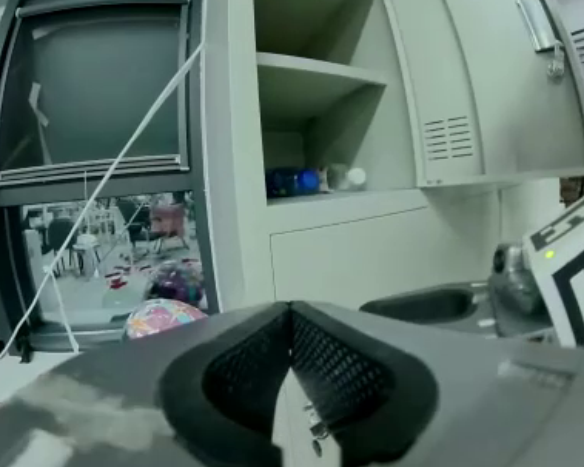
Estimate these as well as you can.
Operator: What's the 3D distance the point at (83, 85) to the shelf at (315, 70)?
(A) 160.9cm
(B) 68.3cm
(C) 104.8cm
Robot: (C) 104.8cm
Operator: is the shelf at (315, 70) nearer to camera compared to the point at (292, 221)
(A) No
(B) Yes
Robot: (A) No
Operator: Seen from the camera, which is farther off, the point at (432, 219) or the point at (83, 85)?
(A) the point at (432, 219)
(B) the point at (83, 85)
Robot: (B) the point at (83, 85)
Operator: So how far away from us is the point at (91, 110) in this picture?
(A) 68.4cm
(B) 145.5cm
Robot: (A) 68.4cm
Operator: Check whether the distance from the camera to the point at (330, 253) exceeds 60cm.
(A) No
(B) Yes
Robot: (A) No
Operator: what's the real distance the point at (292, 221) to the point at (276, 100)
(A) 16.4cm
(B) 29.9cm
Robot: (B) 29.9cm
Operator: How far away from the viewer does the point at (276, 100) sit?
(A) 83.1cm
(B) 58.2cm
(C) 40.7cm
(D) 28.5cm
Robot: (C) 40.7cm
